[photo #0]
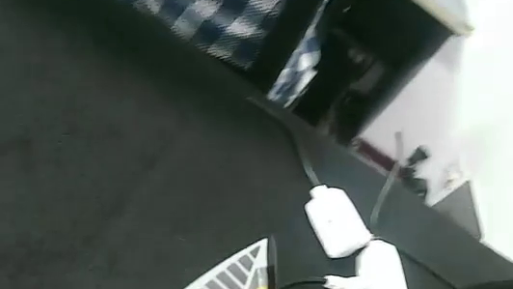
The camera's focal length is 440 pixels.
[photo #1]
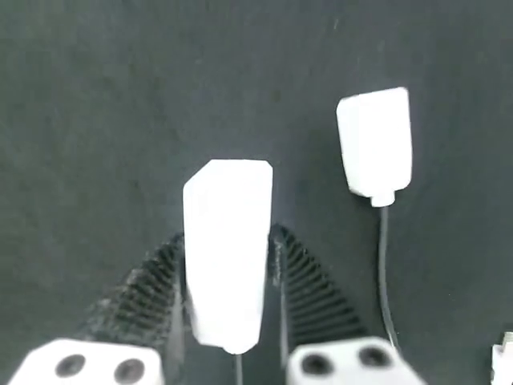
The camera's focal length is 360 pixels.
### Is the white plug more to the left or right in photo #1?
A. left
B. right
B.

